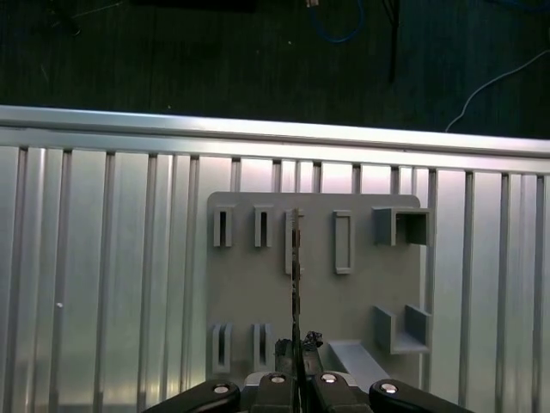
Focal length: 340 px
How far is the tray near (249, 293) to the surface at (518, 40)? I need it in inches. 59.1 inches.
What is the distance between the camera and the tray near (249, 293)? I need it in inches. 12.6 inches.
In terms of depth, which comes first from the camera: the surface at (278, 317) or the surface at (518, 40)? The surface at (278, 317).
